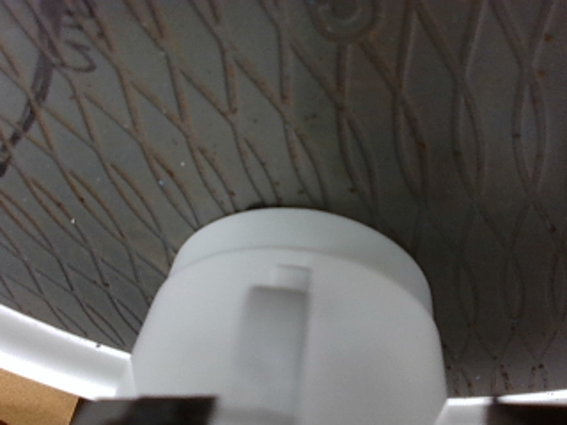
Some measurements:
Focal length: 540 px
point (408,112) depth from viewpoint - 3.6 in.
point (46,22) range from camera - 3.5 in.
point (509,229) observed depth - 4.3 in.
point (25,32) depth (from camera) - 3.6 in.
point (482,167) camera depth - 3.9 in.
sensor-to-point (500,225) distance - 4.3 in.
